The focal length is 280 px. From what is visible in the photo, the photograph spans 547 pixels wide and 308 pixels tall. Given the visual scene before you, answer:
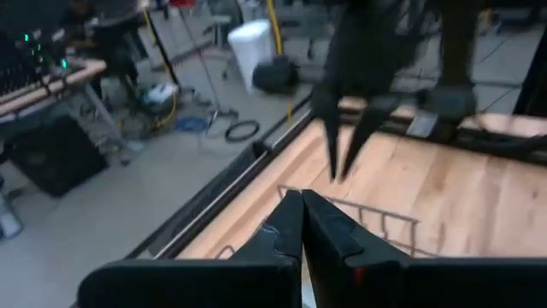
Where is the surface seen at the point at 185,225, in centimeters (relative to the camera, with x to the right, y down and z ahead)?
(-20.6, 15.6, 62.8)

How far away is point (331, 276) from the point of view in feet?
0.22

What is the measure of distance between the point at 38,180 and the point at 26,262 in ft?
2.08

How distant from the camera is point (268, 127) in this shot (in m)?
2.45

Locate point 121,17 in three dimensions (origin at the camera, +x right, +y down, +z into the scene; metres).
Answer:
(-1.277, -1.154, 2.277)

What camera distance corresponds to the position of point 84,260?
5.419 feet

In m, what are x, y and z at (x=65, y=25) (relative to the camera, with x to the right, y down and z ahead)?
(-1.705, -1.065, 2.223)

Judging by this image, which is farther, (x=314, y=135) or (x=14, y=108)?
(x=14, y=108)

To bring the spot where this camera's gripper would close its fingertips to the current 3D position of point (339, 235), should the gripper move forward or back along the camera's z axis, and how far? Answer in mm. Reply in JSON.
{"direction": "back", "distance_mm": 41}

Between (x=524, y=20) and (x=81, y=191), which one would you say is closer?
(x=81, y=191)

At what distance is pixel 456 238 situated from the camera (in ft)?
1.61

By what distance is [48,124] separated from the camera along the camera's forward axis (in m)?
2.02

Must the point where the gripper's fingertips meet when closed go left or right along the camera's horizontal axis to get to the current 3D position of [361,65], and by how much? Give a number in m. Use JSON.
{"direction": "right", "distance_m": 0.062}

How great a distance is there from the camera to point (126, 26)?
238.6cm

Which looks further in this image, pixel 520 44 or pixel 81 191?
pixel 520 44

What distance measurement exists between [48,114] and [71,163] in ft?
1.36

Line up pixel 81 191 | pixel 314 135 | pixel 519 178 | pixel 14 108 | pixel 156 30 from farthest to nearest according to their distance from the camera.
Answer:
pixel 156 30 > pixel 81 191 > pixel 14 108 > pixel 314 135 > pixel 519 178

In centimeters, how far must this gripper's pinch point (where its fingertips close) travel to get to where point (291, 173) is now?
60.4

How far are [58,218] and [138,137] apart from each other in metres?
0.96

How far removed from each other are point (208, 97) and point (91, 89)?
3.989 feet

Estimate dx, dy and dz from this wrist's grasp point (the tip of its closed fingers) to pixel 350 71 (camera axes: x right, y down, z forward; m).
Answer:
(0.054, -0.092, 0.128)

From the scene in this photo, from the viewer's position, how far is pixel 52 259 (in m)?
1.71

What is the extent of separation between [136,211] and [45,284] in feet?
1.97

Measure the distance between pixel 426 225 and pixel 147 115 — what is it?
287.8 centimetres

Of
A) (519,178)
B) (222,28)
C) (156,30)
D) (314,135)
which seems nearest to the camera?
(519,178)

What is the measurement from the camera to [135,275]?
3.5 cm

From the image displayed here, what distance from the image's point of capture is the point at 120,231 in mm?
1786
